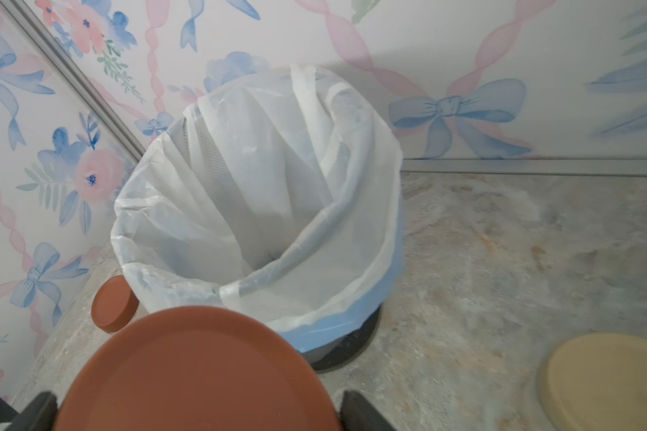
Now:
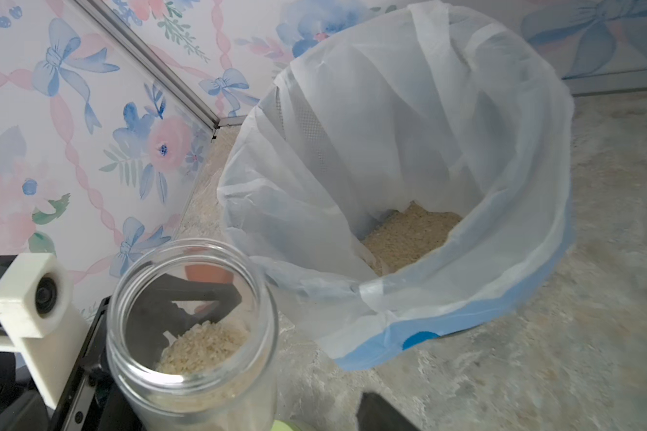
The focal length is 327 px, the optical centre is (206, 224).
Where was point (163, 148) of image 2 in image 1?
[91, 178]
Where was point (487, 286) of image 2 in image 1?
[333, 298]
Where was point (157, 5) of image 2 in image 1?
[97, 41]
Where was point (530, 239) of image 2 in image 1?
[362, 255]
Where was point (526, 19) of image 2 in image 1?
[391, 106]
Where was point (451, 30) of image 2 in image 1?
[317, 85]
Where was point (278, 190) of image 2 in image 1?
[174, 208]
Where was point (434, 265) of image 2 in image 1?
[280, 268]
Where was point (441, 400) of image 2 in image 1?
out of view
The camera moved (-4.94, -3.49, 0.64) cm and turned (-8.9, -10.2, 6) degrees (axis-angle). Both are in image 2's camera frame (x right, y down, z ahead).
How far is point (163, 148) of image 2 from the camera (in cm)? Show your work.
Match in image 1: (91, 178)
Lens distortion: small
With the camera's turn undone = (91, 178) rotated by (8.9, 10.2, -6) degrees = (144, 137)
Shift in x = 144 - 163 = -19 px
Pixels from centre = 144 - 206 = -62 px
Depth = (focal length * move right - pixels from centre * move ahead) / shift = (327 * (-4.94) - (-62) * 0.64) / (-19) = (-1615.38 - (-39.68)) / (-19) = -1575.7 / (-19) = 82.9 cm
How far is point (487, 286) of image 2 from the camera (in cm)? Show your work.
Match in image 1: (333, 298)
Lens distortion: small
With the camera's turn undone = (333, 298) rotated by (8.9, 10.2, -6) degrees = (407, 233)
Shift in x = 407 - 487 = -80 px
Pixels from centre = 407 - 206 = 201 px
Depth = (focal length * move right - pixels from centre * move ahead) / shift = (327 * (-4.94) - 201 * 0.64) / (-80) = (-1615.38 - 128.64) / (-80) = -1744.02 / (-80) = 21.8 cm
